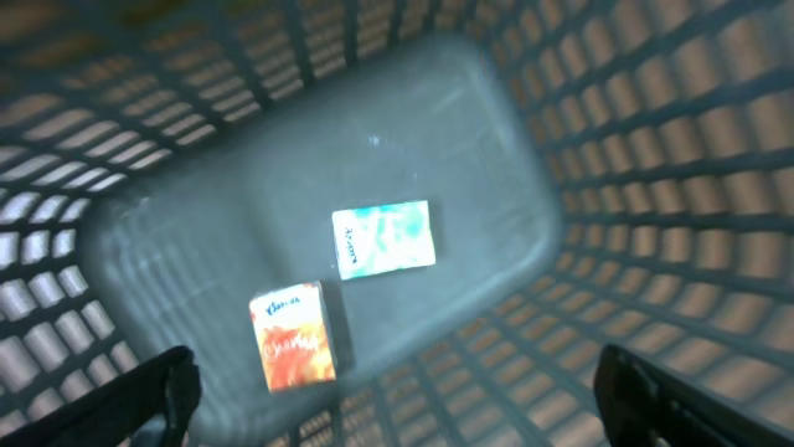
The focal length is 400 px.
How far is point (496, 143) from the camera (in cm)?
34.5
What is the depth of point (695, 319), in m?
0.214
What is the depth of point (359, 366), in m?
0.337
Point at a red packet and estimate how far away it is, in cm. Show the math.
Position in the image: (288, 316)
Opposite edges: (283, 289), (302, 385)
Size in pixels = √((302 − 283)² + (385 − 289)²) = 98 px
Actual size ≈ 7.6 cm
Distance from the camera = focal length × actual size ÷ size in pixels = 400 × 7.6 ÷ 98 = 31.0 cm
